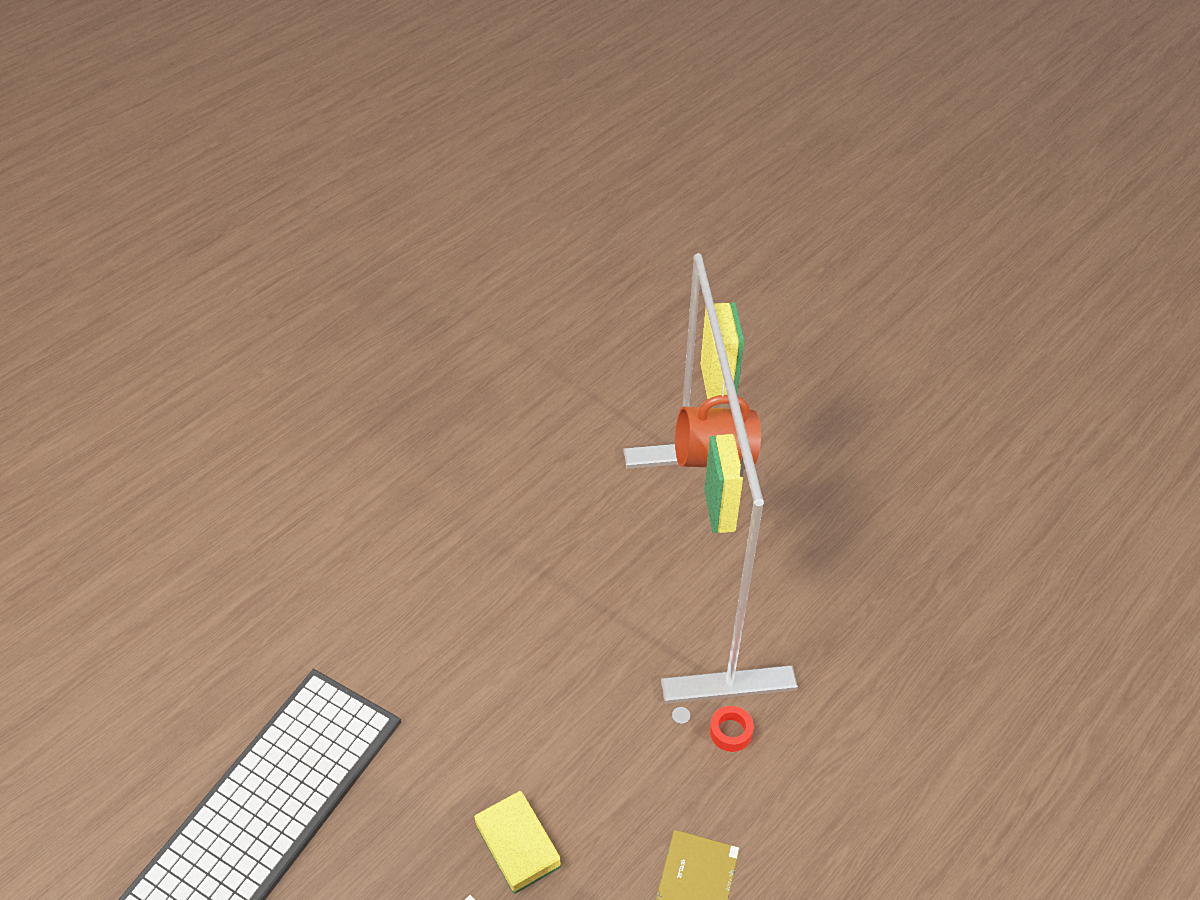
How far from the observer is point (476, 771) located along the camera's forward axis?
4.599 ft

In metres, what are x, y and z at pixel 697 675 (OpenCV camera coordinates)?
(0.117, 0.270, 1.468)

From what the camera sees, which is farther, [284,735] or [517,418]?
[517,418]

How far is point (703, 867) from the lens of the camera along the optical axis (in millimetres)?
1033

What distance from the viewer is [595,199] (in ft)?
6.78

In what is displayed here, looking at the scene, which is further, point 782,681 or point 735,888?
point 782,681

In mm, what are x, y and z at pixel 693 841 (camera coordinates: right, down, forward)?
(80, 335, 1048)

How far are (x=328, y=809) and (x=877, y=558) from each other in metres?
0.75

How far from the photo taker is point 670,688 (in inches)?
57.35

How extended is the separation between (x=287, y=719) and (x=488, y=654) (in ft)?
0.81

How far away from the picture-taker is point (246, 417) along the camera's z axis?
175.0 centimetres

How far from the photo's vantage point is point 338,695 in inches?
56.91

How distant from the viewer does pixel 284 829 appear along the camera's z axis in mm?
1343

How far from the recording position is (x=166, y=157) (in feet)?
7.02

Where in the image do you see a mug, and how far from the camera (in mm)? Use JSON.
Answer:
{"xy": [709, 425], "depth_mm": 1360}

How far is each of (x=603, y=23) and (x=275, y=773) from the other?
163.3cm

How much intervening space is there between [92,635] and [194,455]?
29.7 cm
